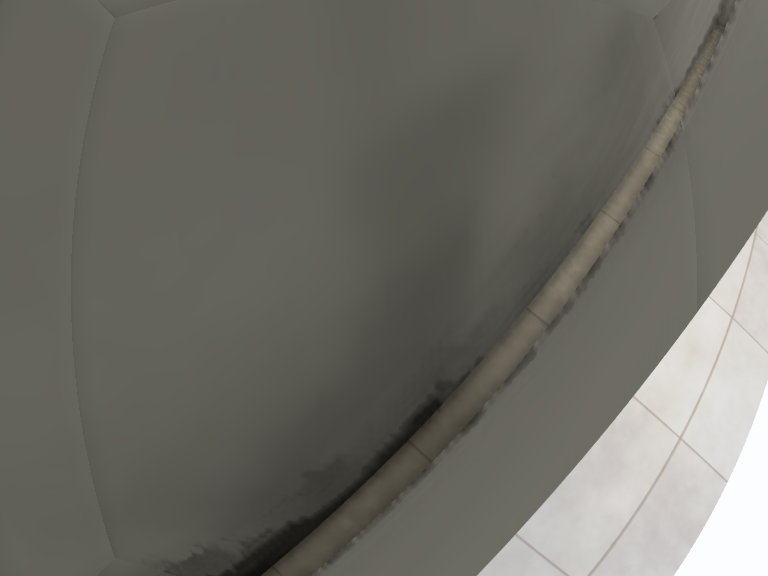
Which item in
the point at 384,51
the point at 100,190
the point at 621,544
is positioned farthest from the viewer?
the point at 621,544

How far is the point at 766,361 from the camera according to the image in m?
1.100

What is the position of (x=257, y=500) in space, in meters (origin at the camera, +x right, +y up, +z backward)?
(-0.133, -0.223, -0.364)

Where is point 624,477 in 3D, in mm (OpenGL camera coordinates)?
(774, -610, -1021)

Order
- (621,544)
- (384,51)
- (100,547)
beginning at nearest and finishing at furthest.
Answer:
(384,51), (100,547), (621,544)

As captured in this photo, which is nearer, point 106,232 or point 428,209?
point 106,232

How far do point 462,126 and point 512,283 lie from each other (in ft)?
1.725

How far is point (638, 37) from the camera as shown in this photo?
36.1 cm

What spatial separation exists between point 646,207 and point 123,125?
164 mm

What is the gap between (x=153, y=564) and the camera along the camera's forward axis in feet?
0.860

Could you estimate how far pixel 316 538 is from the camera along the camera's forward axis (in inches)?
40.69

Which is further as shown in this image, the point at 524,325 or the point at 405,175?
the point at 524,325

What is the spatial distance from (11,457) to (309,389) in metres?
0.199

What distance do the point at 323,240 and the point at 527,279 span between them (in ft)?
2.408

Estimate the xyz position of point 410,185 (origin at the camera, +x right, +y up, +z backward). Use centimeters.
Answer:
(1.3, 5.2, -19.8)

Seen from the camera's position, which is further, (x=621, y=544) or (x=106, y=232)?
(x=621, y=544)

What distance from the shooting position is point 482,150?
23.5 cm

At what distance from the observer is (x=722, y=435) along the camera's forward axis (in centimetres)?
101.5

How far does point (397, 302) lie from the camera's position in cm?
29.3

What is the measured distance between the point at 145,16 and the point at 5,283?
0.073m

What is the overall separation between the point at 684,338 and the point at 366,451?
4.214ft

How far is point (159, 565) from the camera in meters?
0.275

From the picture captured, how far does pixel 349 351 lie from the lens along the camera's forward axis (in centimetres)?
28.3
